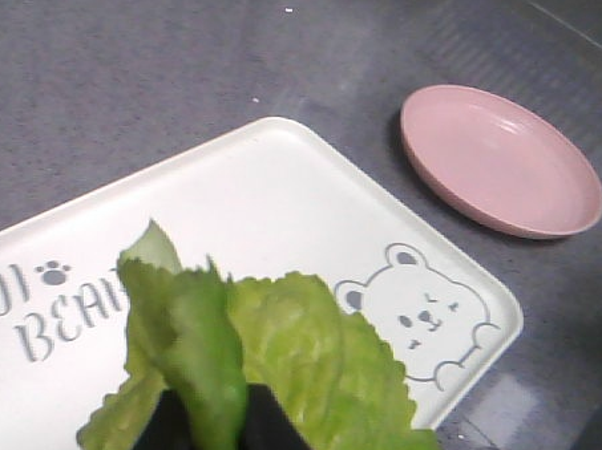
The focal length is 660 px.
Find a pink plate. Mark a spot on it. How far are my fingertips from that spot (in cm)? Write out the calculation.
Where the fingertips would meet: at (210, 430), depth ~ 12.0 cm
Pink plate: at (488, 155), depth ~ 62.7 cm
Ahead = object depth - fingertip depth = 62.7 - 12.0 = 50.7 cm
Right of the fingertips ~ 26.4 cm
Down from the fingertips ~ -13.5 cm
Straight-line distance = sqrt(ahead**2 + right**2 + down**2) = sqrt(50.7**2 + 26.4**2 + (-13.5)**2) = 58.7 cm
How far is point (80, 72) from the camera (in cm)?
56.5
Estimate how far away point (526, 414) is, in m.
0.445
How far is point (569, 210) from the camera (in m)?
0.592
